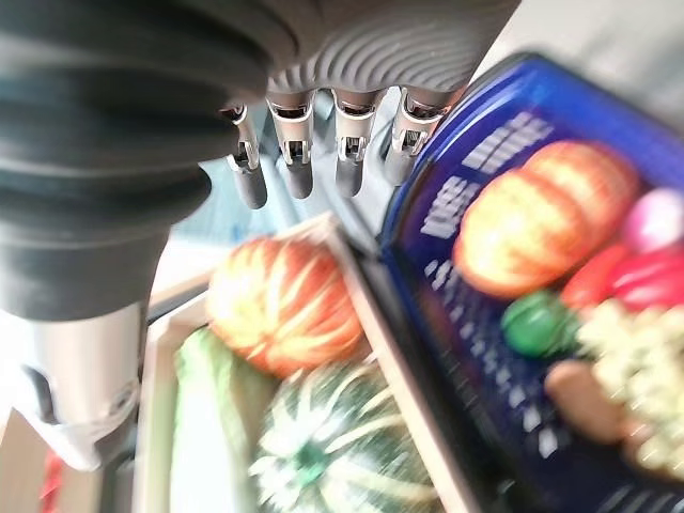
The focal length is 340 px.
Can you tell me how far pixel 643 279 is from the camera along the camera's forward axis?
36.6 centimetres

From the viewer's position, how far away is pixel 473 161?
1.616ft

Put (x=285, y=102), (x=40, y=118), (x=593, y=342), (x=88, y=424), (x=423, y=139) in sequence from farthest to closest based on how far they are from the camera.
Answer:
1. (x=593, y=342)
2. (x=423, y=139)
3. (x=285, y=102)
4. (x=88, y=424)
5. (x=40, y=118)

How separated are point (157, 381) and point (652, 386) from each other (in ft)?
1.99

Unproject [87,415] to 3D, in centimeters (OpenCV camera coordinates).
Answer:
(-5.0, 2.9, 7.1)

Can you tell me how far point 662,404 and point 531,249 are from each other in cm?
18.9

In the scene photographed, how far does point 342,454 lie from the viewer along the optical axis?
0.35 metres

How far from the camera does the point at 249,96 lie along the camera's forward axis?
62 millimetres

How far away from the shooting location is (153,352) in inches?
21.88

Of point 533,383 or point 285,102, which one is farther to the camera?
point 533,383

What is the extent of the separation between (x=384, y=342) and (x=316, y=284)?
111 millimetres

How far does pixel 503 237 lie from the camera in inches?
16.42

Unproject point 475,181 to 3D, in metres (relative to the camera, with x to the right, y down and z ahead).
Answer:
(0.225, -0.142, 0.518)

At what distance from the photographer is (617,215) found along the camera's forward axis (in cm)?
40.4

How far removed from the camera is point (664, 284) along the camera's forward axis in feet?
1.15

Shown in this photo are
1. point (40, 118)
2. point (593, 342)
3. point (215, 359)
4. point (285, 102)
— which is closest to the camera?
point (40, 118)

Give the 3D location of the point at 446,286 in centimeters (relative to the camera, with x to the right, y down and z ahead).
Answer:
(18.9, 2.0, 53.6)

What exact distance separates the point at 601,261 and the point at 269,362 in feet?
1.44

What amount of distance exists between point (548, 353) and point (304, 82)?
49.4 centimetres

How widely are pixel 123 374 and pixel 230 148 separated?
0.05 m

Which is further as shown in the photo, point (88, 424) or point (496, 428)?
point (496, 428)

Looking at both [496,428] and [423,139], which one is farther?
[496,428]

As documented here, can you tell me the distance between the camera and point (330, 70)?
0.261ft
